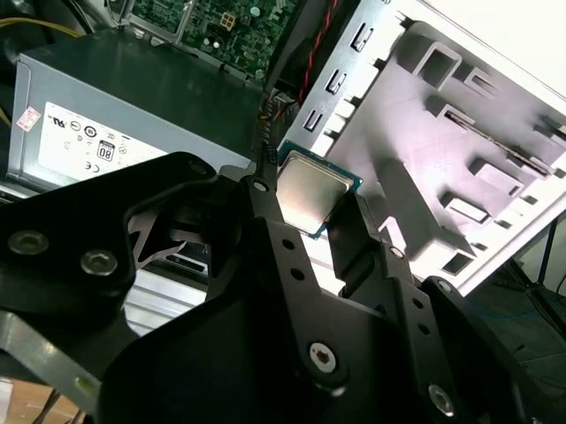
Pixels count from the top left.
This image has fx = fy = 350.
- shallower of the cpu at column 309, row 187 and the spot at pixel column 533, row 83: the cpu at column 309, row 187
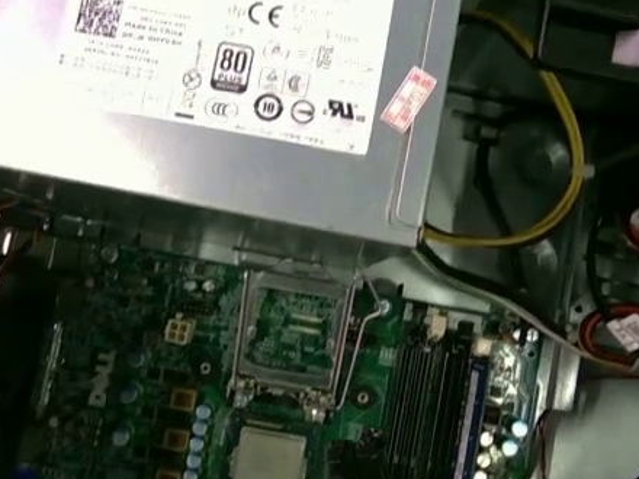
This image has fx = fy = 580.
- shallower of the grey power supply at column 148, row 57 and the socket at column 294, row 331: the grey power supply
